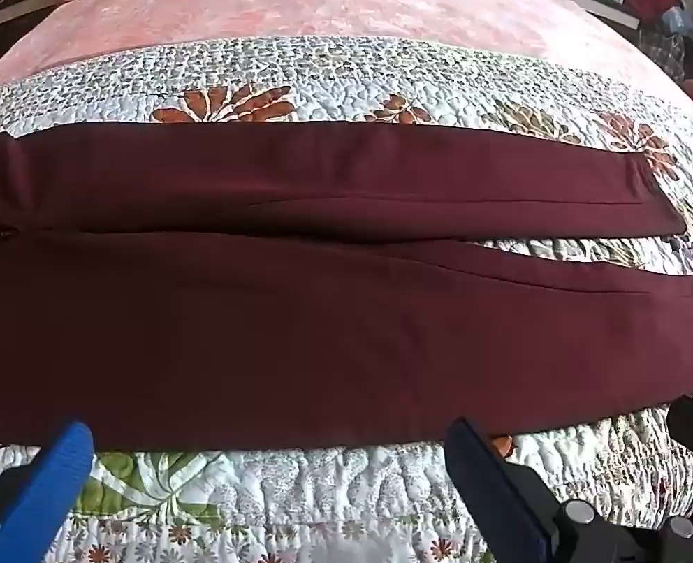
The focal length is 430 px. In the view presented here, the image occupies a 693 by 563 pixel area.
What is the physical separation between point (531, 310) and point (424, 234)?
0.351 feet

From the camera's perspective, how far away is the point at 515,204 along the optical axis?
0.385m

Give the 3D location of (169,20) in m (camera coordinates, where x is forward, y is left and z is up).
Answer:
(0.648, 0.306, 0.500)

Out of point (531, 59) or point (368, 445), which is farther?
point (531, 59)

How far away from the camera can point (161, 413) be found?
0.242 m

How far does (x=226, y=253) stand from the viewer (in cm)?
31.6

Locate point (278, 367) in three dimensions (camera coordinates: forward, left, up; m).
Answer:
(0.271, 0.043, -0.055)

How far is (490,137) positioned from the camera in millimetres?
446

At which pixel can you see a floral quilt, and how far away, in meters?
[237,516], 0.214 meters

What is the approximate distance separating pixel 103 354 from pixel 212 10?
724 mm

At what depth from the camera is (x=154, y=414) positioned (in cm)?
24.0

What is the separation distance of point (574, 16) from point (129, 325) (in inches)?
54.05

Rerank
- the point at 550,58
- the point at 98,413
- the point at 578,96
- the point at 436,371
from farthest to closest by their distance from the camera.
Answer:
the point at 550,58, the point at 578,96, the point at 436,371, the point at 98,413

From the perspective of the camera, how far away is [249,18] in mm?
648

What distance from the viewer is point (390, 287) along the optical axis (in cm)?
31.8

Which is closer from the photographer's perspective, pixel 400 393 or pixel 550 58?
pixel 400 393

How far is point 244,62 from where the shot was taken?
52.1cm

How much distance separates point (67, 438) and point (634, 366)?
0.383m
